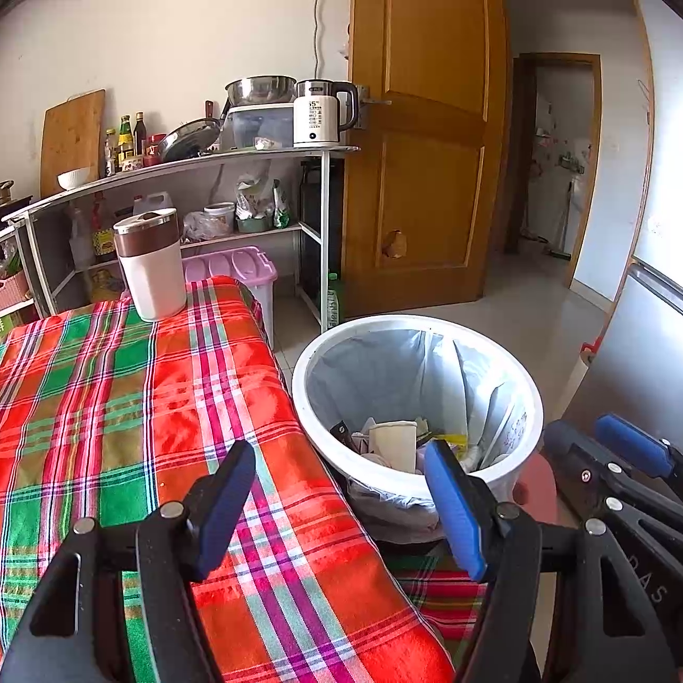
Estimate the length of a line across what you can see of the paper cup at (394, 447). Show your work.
Real size ≈ 4.6 cm
Opposite edges: (369, 447), (416, 447)
Size in the image = 416 − 369 = 47 px
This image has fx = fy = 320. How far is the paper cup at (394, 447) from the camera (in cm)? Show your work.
Distance from the camera = focal length × real size / size in the image = 320 × 4.6 / 47 = 31.3 cm
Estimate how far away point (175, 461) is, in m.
0.213
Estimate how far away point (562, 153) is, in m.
2.203
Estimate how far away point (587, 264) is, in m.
1.778
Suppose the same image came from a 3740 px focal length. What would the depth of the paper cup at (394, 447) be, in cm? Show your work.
Distance from the camera = focal length × real size / size in the image = 3740 × 4.6 / 47 = 366.0 cm
